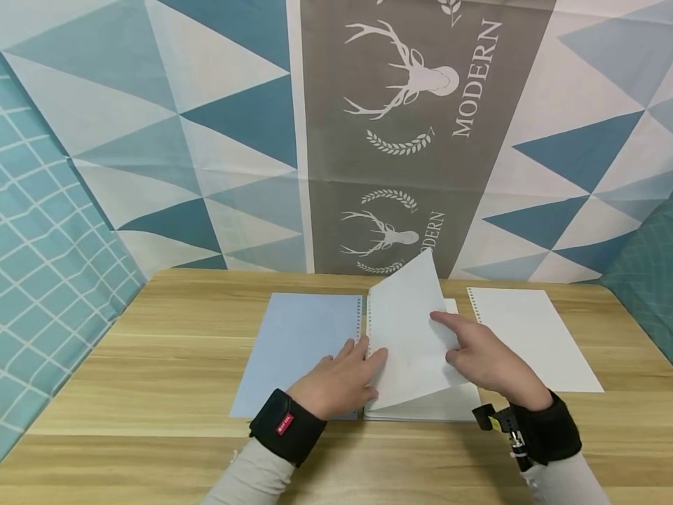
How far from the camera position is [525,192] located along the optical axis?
1.704ft

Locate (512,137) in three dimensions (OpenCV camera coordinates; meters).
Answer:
(0.265, -0.193, 0.463)

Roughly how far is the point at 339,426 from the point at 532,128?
1.838 ft

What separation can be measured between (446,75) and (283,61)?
216 millimetres

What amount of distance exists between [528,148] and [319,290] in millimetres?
472

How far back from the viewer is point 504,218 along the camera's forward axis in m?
0.57

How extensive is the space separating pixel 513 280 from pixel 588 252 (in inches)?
7.13

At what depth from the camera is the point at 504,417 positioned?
330mm

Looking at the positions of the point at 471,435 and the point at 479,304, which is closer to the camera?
the point at 471,435

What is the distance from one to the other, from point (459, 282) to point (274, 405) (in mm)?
490

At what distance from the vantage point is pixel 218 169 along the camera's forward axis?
56.0 centimetres

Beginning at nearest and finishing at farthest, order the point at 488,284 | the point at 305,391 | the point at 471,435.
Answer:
the point at 305,391, the point at 471,435, the point at 488,284

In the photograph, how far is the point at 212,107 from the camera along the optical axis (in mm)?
500

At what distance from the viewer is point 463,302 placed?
64.7 centimetres

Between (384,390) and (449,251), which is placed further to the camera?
(449,251)

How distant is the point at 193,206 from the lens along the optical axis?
0.62 metres

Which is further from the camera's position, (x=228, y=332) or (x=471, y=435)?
(x=228, y=332)

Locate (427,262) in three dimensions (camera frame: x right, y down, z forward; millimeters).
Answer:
(151, 18, 526)

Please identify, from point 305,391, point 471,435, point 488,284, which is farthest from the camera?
point 488,284

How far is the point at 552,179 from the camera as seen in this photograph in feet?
1.63

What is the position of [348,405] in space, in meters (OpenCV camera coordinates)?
(0.014, 0.198, 0.380)

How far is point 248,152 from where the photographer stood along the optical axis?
0.53 meters

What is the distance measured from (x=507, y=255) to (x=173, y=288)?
67.7 centimetres
